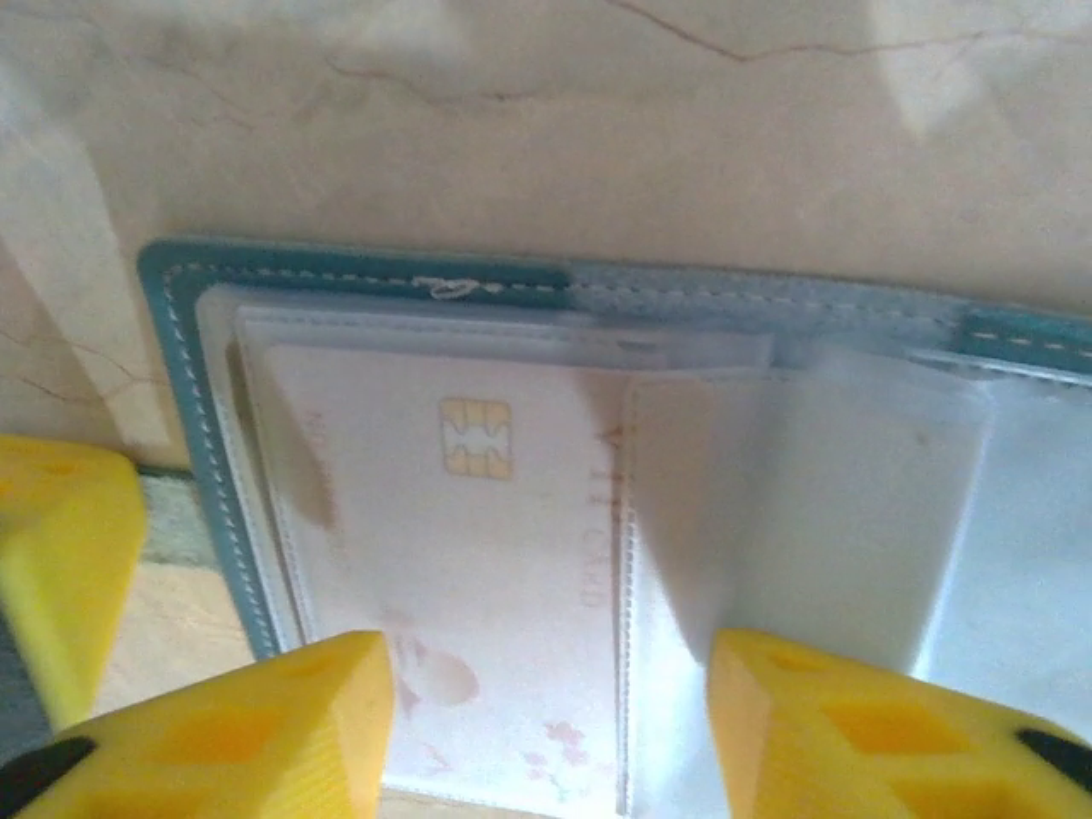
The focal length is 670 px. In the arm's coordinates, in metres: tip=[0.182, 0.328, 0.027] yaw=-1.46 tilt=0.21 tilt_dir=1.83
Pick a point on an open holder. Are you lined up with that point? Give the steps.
Open holder: at (190, 342)
Going straight down, the gripper lands at: (557, 632)
Offset right in the image ≈ -0.052 m
Offset up in the image ≈ 0.041 m
Image right, in the arm's axes = (cos(yaw), sin(yaw)) = (cos(-1.46), sin(-1.46)) = (0.111, -0.994)
Image up, in the arm's axes = (-sin(yaw), cos(yaw)) = (0.994, 0.111)
Move = offset right × image right + offset up × image up = -0.052 × (0.111, -0.994) + 0.041 × (0.994, 0.111) = (0.035, 0.056) m
Goal = tip + move = (0.182, 0.328) + (0.035, 0.056) = (0.217, 0.384) m
Distance to move = √(0.035² + 0.056²) = 0.066 m
Lined up (within 0.02 m)? 0.066 ≥ 0.02, so no
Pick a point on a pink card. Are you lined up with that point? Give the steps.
Pink card: at (463, 565)
Going straight down, the gripper lands at: (557, 632)
Offset right in the image ≈ -0.013 m
Offset up in the image ≈ 0.010 m
Image right, in the arm's axes = (cos(yaw), sin(yaw)) = (cos(-1.46), sin(-1.46)) = (0.111, -0.994)
Image up, in the arm's axes = (-sin(yaw), cos(yaw)) = (0.994, 0.111)
Move = offset right × image right + offset up × image up = -0.013 × (0.111, -0.994) + 0.010 × (0.994, 0.111) = (0.008, 0.014) m
Goal = tip + move = (0.182, 0.328) + (0.008, 0.014) = (0.190, 0.342) m
Distance to move = √(0.008² + 0.014²) = 0.016 m
Lined up (within 0.02 m)? 0.016 < 0.02, so yes
